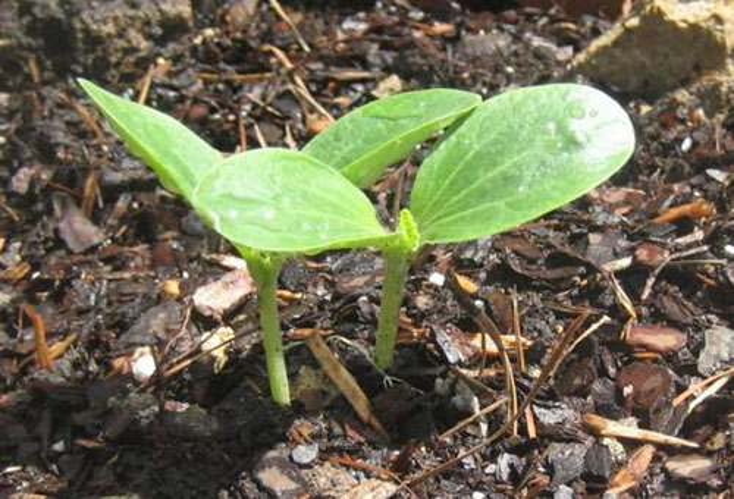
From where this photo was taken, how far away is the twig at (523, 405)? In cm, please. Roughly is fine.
34 centimeters
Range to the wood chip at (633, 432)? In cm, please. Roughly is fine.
35 centimeters
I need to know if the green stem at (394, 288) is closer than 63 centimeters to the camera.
yes
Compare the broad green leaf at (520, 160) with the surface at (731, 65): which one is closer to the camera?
the broad green leaf at (520, 160)
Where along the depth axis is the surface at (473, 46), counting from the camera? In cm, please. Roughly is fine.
48 centimeters
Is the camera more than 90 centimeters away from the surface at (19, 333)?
no
